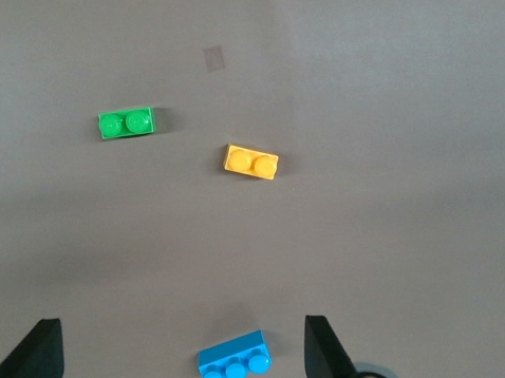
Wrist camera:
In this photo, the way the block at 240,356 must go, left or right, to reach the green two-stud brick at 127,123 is left.
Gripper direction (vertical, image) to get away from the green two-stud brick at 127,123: down.
